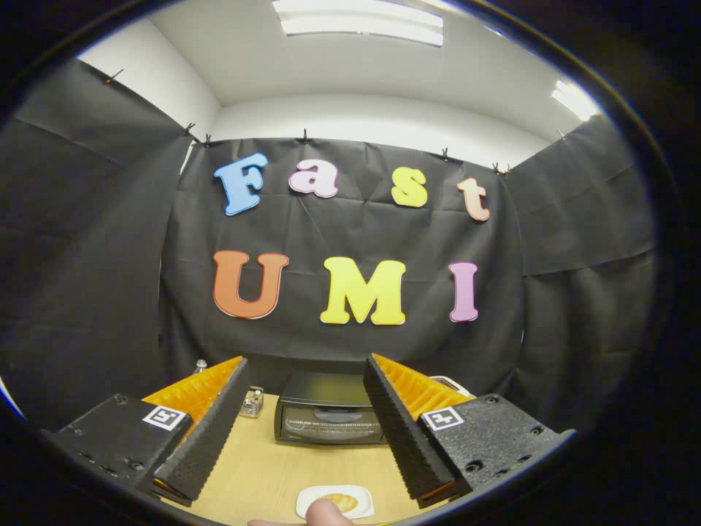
**Question:** Is the surface at (323, 426) farther from the camera than the surface at (341, 110), or is it the other way around?
**Answer:** The surface at (341, 110)

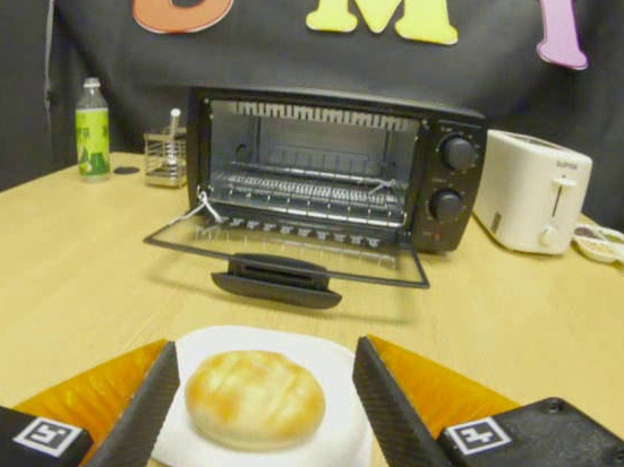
**Question:** Is the bun at (255, 400) farther from the camera than the surface at (36, 338), or is it the other way around?
**Answer:** The surface at (36, 338)

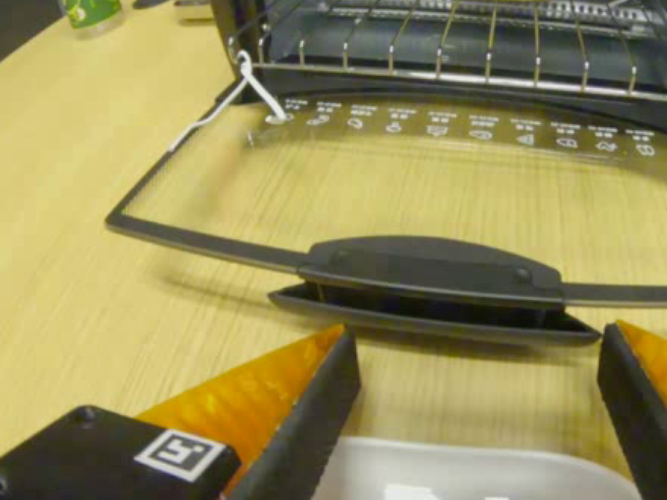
**Question:** Is the surface at (202, 176) farther from the camera than the surface at (346, 447), or is it the other way around?
**Answer:** The surface at (202, 176)

